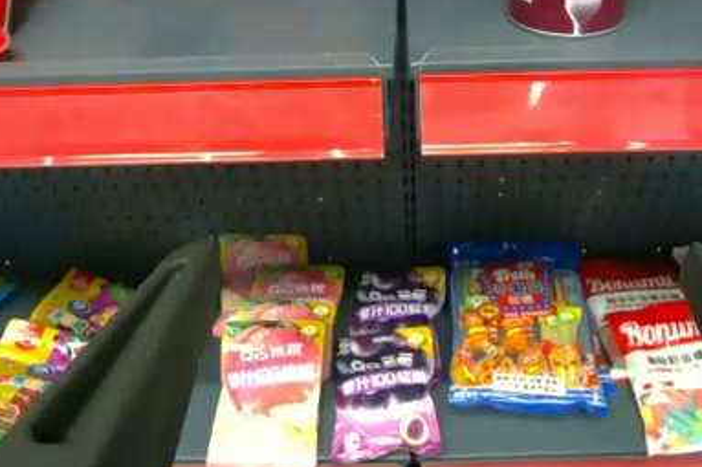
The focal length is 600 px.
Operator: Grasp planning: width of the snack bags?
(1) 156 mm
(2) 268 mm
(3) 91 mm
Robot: 1
